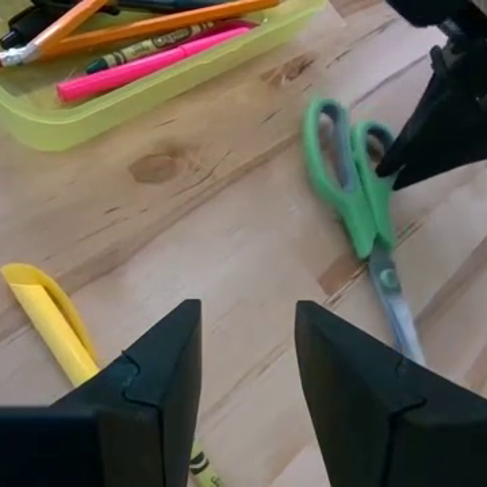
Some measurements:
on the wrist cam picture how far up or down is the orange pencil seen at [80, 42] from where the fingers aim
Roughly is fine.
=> 8 centimeters up in the wrist view.
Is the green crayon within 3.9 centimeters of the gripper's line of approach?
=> No
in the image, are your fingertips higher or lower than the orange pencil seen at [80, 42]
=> The fingertips are lower in the image.
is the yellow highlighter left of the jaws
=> Yes
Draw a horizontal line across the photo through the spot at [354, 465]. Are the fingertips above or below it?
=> The fingertips appear above the spot at [354, 465] in the photo.
